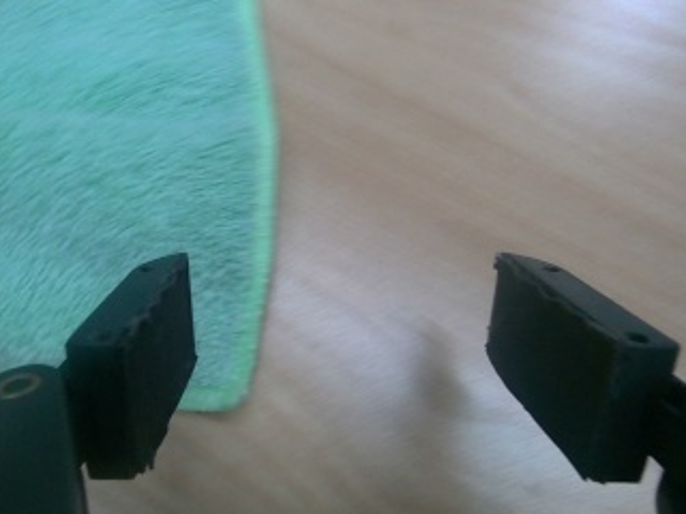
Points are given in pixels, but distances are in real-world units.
Give an estimate of the distance between the spot at (x=163, y=294) and the spot at (x=496, y=380). Roughly is fine. Answer: 89 millimetres or so.
What's the distance to the spot at (x=163, y=294) from the camera position? Roughly is fine. Answer: It's 78 millimetres away.
The spot at (x=369, y=215) vs the spot at (x=429, y=478): is the first one nearer the camera? Write 1 for yes and 0 for no. Answer: 0
